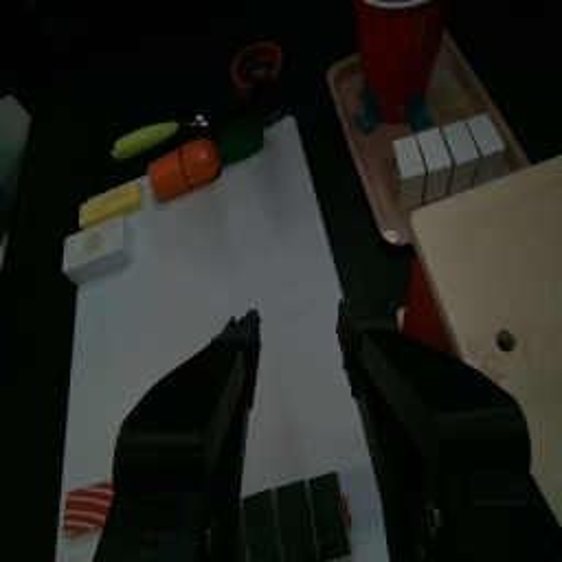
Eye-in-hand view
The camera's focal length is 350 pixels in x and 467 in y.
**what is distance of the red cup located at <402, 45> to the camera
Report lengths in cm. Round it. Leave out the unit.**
32

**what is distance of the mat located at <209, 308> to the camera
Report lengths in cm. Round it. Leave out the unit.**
33

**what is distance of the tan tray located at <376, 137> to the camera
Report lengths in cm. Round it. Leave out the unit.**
38

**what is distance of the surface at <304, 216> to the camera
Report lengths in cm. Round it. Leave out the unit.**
36

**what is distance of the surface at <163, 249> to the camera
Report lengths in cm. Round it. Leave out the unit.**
37

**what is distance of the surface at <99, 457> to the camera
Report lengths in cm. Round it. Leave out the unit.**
29

